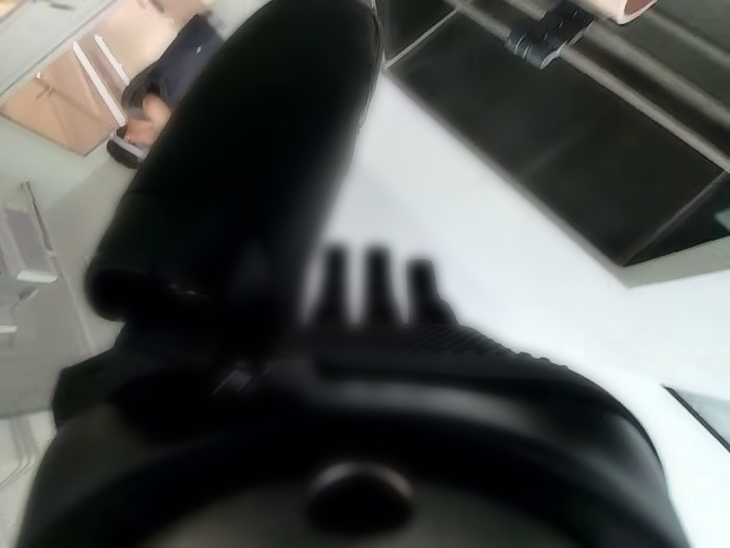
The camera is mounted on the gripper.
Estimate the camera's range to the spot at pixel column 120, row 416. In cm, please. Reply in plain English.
The z-distance from the camera to the spot at pixel column 120, row 416 is 5.2 cm.

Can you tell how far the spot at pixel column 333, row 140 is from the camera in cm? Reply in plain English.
Relative to the camera, the spot at pixel column 333, row 140 sits at a depth of 9.0 cm.

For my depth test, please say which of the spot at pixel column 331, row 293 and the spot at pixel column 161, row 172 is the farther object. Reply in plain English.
From the camera's viewpoint, the farther of the spot at pixel column 331, row 293 and the spot at pixel column 161, row 172 is the spot at pixel column 331, row 293.

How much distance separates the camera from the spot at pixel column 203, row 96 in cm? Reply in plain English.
Seen from the camera, the spot at pixel column 203, row 96 lies at a depth of 8.1 cm.

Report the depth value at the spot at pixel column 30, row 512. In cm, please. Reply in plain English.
The spot at pixel column 30, row 512 has a depth from the camera of 4.3 cm.

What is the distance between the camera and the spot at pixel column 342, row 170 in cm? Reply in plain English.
The spot at pixel column 342, row 170 lies at roughly 9.5 cm from the camera.

